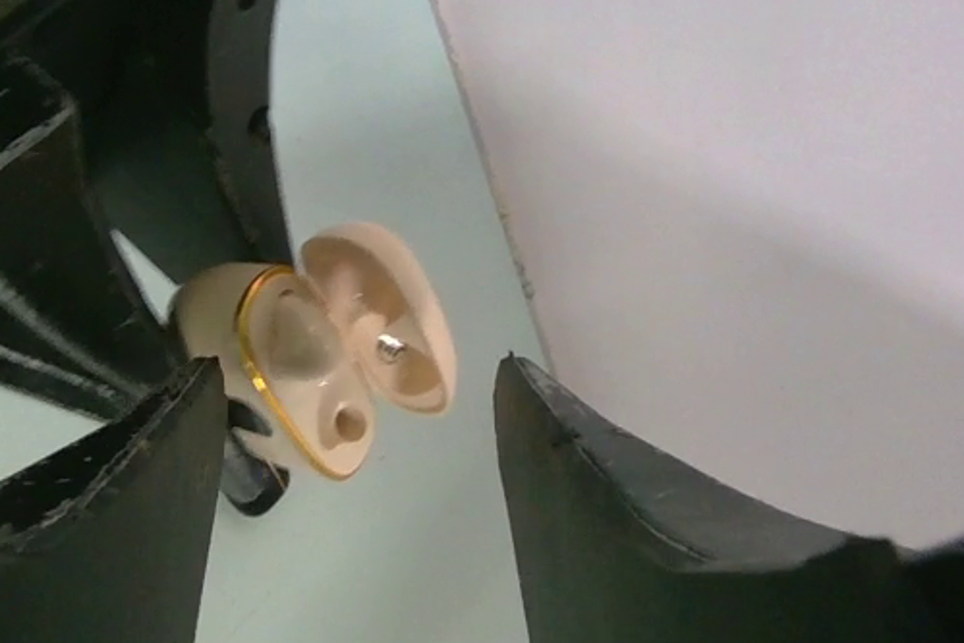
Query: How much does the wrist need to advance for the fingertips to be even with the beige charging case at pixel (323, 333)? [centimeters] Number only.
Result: 1.0
